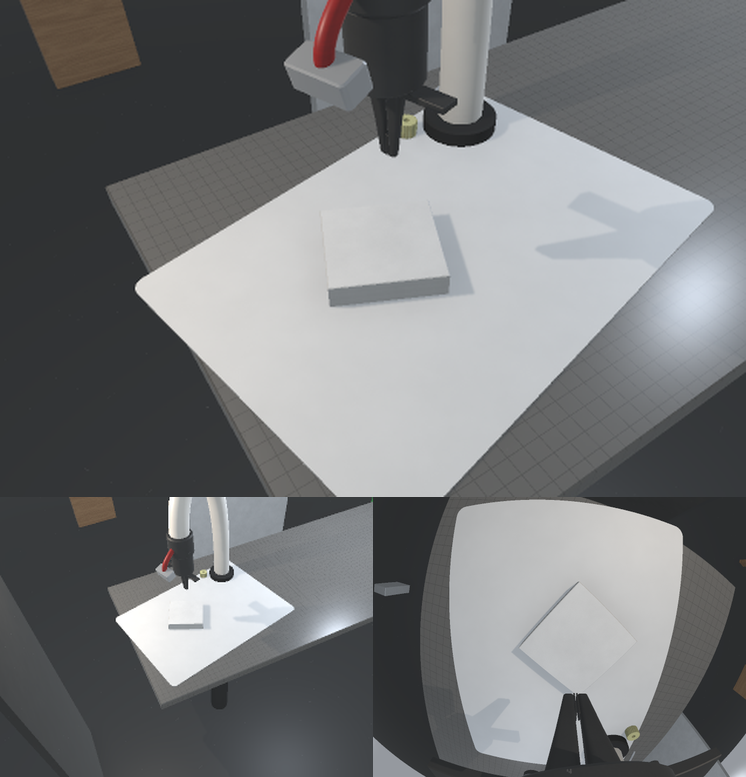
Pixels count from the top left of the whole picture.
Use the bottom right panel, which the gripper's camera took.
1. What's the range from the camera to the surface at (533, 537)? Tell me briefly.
Roughly 0.204 meters from the viewpoint.
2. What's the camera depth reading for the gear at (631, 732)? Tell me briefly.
The gear at (631, 732) sits about 0.271 meters away.
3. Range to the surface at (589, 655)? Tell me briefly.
Approximately 0.220 meters.
